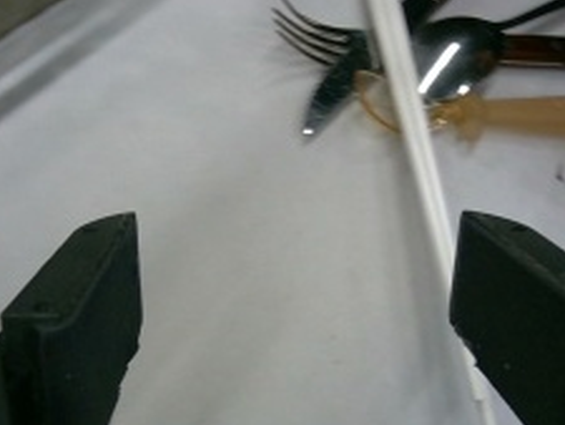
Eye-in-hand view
Can you estimate how far the fork at (315, 26) is from the white chopstick at (408, 109)?
[a] 6 centimetres
[b] 10 centimetres
[c] 17 centimetres
[d] 28 centimetres
Answer:
[a]
What's the spatial distance between the point at (450, 54) and the point at (224, 18)?
[a] 10 centimetres
[b] 17 centimetres
[c] 28 centimetres
Answer:
[a]
Compare the depth of the point at (104, 313) and the point at (450, 54). Which is farther?
[a] the point at (450, 54)
[b] the point at (104, 313)
Answer:
[a]
Between the point at (104, 313) and the point at (458, 212), how far is it?
[a] 55 centimetres
[b] 17 centimetres
[c] 30 centimetres
Answer:
[b]
What depth would a depth sensor at the camera report for the fork at (315, 26)?
[a] 24 centimetres
[b] 44 centimetres
[c] 13 centimetres
[d] 81 centimetres
Answer:
[a]
How much larger is the depth of the point at (224, 18) than that of the point at (445, 360)?
[a] 2 centimetres
[b] 4 centimetres
Answer:
[b]
Find the distance between the white chopstick at (408, 109) and the camera.
[a] 14 centimetres
[b] 22 centimetres
[c] 33 centimetres
[d] 9 centimetres
Answer:
[b]
Tell me the distance from the viewpoint to the point at (458, 212).
[a] 36 centimetres
[b] 13 centimetres
[c] 22 centimetres
Answer:
[c]
